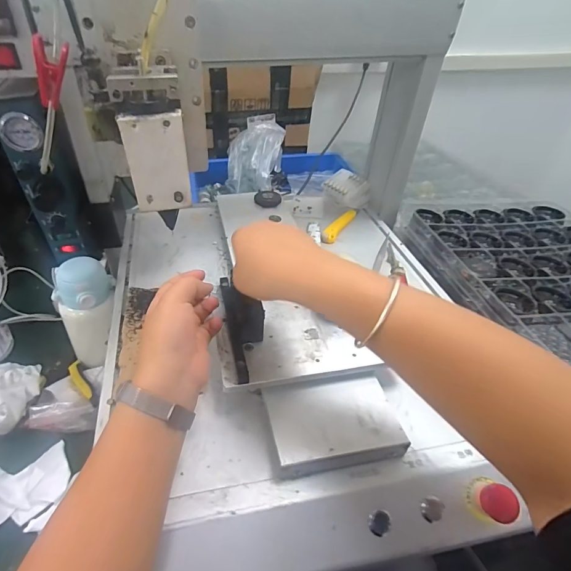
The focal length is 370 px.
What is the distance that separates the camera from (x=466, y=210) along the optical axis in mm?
672

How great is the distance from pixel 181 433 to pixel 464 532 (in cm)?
26.0

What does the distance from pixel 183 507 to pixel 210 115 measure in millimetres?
873

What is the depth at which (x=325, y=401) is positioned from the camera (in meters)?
0.369

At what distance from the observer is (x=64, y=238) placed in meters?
0.499

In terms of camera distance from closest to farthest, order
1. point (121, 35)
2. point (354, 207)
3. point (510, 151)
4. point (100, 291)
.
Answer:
point (121, 35) → point (100, 291) → point (354, 207) → point (510, 151)

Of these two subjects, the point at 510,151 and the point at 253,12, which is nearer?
the point at 253,12

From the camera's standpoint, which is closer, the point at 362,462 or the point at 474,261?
the point at 362,462

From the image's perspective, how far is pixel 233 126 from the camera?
0.944m

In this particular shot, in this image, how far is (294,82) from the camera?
2.943ft

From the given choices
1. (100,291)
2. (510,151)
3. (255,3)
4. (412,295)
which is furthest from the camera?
(510,151)

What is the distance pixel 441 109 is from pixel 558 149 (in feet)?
1.330

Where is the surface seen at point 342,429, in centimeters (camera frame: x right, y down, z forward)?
(5.0, 13.2, 34.8)

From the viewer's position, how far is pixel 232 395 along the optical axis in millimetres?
388

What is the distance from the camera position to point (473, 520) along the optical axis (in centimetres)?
34.3

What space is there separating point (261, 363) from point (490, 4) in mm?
1452

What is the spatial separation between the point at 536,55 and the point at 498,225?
969mm

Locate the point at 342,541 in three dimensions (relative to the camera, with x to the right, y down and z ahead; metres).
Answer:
(0.045, 0.214, 0.318)

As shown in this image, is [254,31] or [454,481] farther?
[254,31]

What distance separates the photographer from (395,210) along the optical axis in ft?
2.190

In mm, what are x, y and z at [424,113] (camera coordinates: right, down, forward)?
(202, -258, 566)

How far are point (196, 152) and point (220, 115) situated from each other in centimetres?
58.5

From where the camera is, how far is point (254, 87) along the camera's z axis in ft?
2.901
